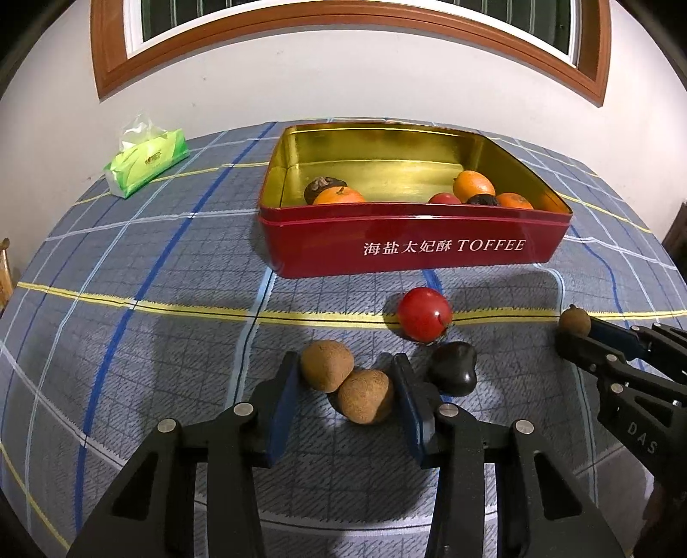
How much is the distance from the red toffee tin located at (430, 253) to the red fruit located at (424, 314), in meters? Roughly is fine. About 0.05 m.
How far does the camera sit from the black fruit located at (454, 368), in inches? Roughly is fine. About 4 in.
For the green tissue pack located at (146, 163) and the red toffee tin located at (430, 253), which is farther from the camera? The green tissue pack.
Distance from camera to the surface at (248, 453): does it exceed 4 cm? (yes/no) Yes.
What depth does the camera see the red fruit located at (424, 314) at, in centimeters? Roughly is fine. About 12 cm.
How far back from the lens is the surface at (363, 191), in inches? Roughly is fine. About 9 in.
